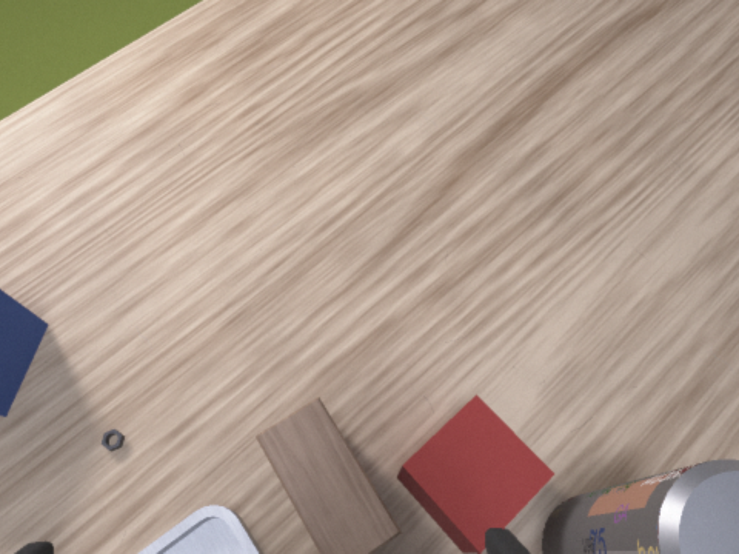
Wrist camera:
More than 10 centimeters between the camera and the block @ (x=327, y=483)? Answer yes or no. Yes.
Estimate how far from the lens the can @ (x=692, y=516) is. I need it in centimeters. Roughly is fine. 18 centimeters.
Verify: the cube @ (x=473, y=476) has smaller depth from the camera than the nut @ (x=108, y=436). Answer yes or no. Yes.
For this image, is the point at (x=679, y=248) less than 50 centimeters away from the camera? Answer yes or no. Yes.
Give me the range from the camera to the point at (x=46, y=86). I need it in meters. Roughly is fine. 1.19 meters.
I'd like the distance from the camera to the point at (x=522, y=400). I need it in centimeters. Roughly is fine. 33 centimeters.
